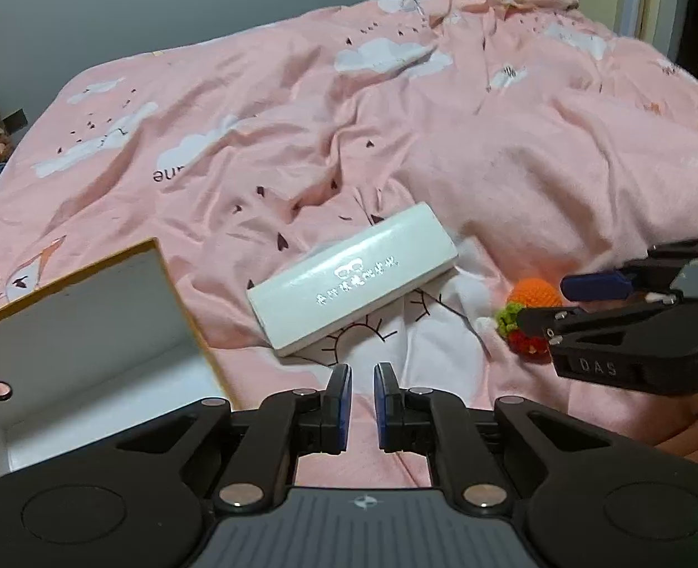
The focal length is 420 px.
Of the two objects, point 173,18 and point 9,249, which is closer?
point 9,249

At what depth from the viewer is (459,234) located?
0.321 m

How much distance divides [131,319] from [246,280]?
0.331 feet

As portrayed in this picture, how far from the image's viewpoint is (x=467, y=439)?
78 millimetres

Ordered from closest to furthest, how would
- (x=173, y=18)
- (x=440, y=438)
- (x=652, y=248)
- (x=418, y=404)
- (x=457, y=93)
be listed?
(x=440, y=438), (x=418, y=404), (x=652, y=248), (x=457, y=93), (x=173, y=18)

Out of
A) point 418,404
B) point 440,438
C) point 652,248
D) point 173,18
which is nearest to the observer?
point 440,438

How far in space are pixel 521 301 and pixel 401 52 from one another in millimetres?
567

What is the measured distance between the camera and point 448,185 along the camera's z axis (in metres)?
0.328

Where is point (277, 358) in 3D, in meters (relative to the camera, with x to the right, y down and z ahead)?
(-0.055, 0.057, 0.312)

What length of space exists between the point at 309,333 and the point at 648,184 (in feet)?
0.869

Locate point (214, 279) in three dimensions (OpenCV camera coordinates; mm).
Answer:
(-114, -3, 340)

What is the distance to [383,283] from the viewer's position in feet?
1.005

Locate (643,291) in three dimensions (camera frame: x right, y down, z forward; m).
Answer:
(0.177, 0.005, 0.206)

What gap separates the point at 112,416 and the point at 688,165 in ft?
1.590

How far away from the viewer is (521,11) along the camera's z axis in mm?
898

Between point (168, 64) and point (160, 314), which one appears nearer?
point (160, 314)

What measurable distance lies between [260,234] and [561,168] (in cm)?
25.4

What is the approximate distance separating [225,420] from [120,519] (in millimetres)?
44

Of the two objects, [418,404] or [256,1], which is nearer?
[418,404]

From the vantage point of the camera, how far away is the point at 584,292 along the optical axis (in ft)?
0.788

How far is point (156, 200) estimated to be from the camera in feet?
1.537

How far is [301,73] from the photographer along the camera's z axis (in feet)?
1.906

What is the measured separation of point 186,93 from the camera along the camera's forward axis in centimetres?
54.4
